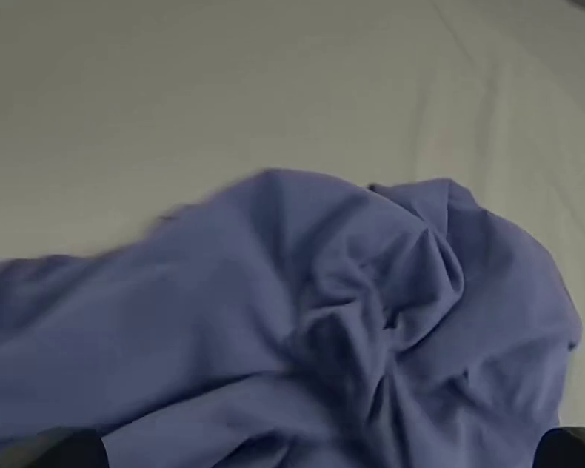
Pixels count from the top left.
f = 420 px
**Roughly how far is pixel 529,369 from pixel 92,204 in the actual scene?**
12.6 in.

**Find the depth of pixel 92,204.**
11.6 in.

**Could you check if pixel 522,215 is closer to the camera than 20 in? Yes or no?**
Yes.

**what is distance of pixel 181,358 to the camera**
8.8 in.

